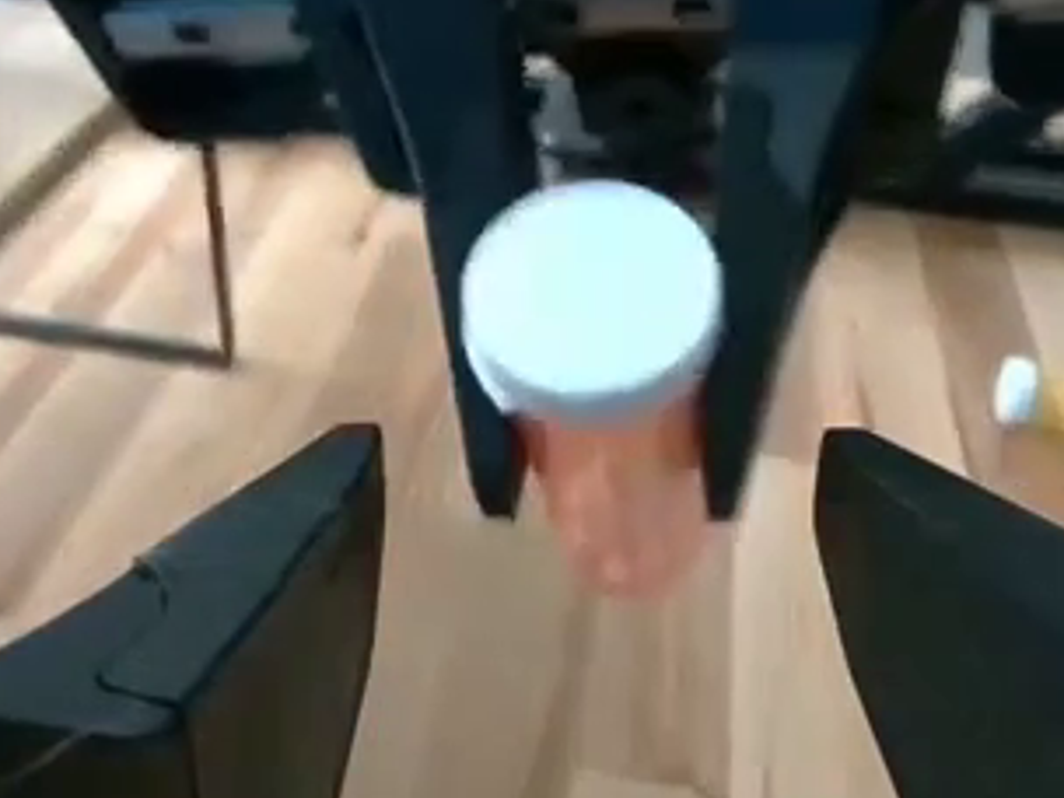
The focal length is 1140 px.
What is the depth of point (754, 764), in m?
0.324
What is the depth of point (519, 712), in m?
0.334
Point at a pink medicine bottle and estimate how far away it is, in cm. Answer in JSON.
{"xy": [593, 271], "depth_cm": 11.9}
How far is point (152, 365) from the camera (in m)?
0.458
